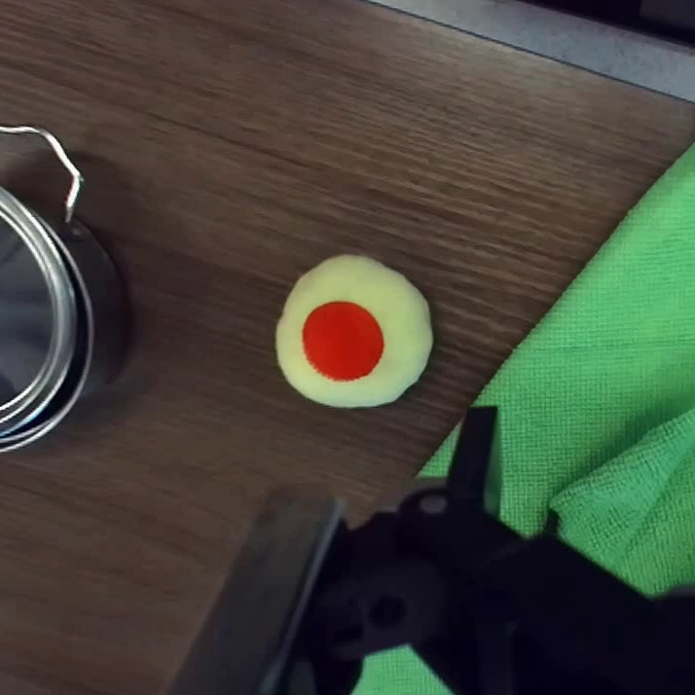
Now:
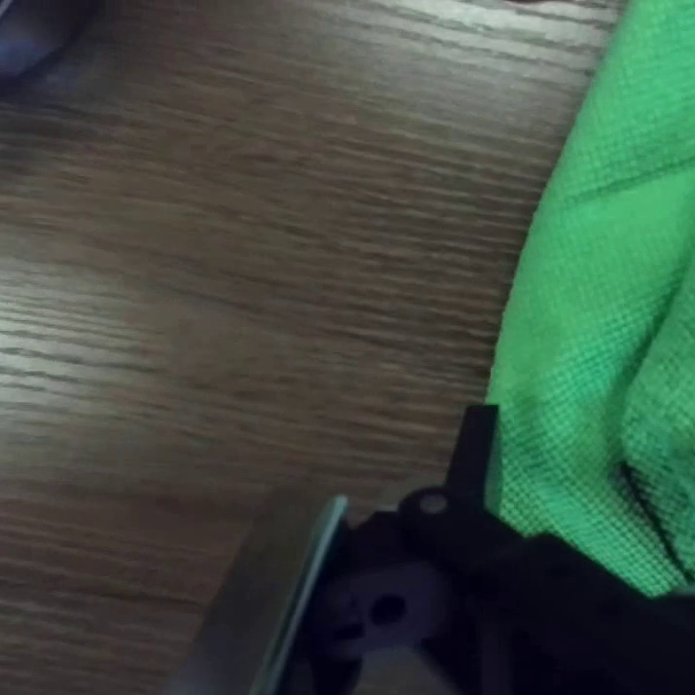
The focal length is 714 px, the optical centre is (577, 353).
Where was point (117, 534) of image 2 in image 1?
[85, 655]
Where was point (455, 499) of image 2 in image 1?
on the gripper
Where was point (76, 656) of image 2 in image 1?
out of view
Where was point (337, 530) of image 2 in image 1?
on the gripper
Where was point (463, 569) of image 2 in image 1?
on the gripper
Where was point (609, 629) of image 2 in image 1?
on the gripper
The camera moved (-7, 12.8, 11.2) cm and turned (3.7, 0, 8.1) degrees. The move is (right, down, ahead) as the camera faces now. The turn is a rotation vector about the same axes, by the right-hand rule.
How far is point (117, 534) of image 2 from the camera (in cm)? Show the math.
In image 1: (85, 655)
Lens distortion: small
Without the rotation = (85, 655) rotated by (-3.7, 0, -8.1) degrees = (121, 780)
Disparity in y = 780 - 534 = 246 px
Pixels from centre = 780 - 353 = 427 px
Depth = (focal length * move down - pixels from centre * move ahead) / disparity = (714 * 12.8 - 427 * 11.2) / 246 = (9139.2 - 4782.4) / 246 = 4356.8 / 246 = 17.7 cm
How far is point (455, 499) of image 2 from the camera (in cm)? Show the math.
In image 1: it moves with the camera, so can't triangulate
Estimated depth ~ 11.6 cm
